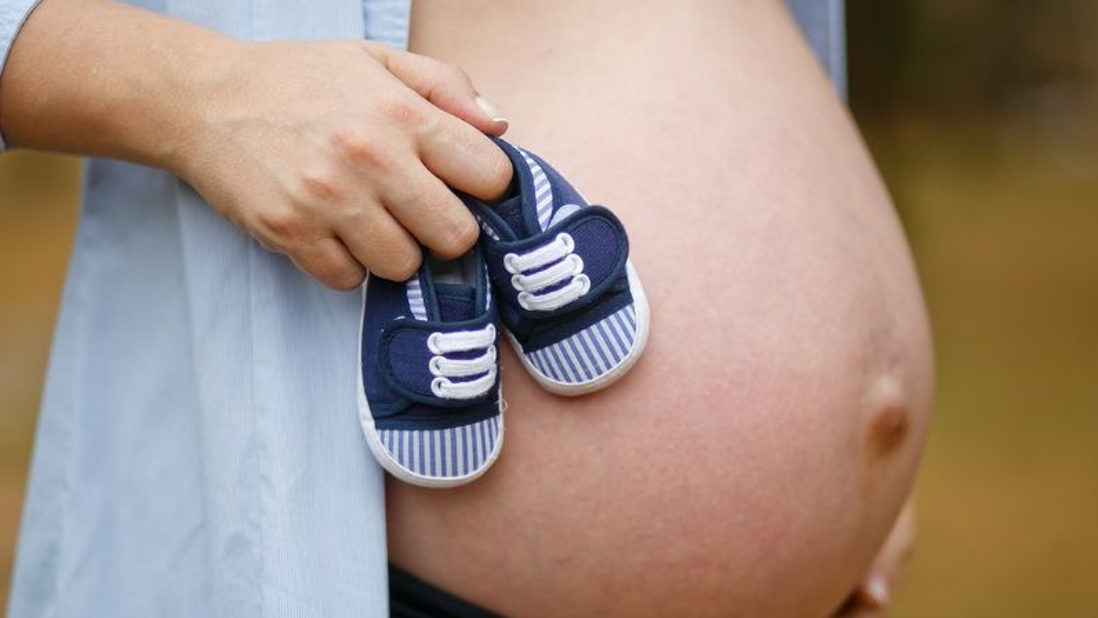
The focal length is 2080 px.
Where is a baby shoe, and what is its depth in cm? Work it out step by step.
Pixel: (560, 279)
Opposite edges: (497, 138), (604, 386)
Size in pixels = √((604 - 497)² + (386 - 138)²) = 270 px
Real size ≈ 9.8 cm
Distance from the camera = focal length × real size / size in pixels = 2080 × 9.8 / 270 = 75.5 cm
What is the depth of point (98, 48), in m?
0.730
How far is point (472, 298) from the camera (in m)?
0.752
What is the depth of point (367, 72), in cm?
71.8
